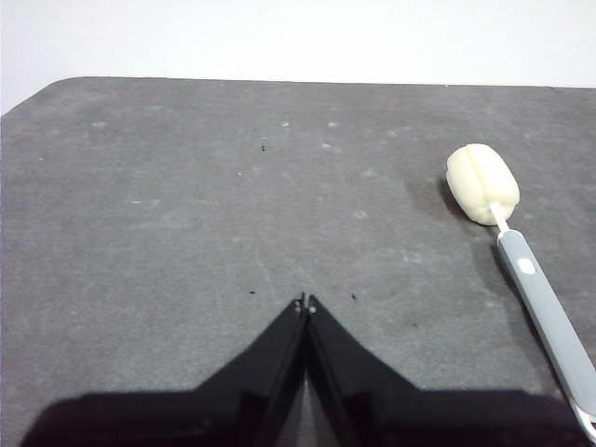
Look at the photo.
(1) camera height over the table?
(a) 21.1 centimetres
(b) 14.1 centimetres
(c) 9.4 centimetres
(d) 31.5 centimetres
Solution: a
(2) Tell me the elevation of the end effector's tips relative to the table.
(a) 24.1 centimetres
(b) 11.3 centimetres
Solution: b
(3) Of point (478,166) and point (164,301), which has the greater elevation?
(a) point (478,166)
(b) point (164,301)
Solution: a
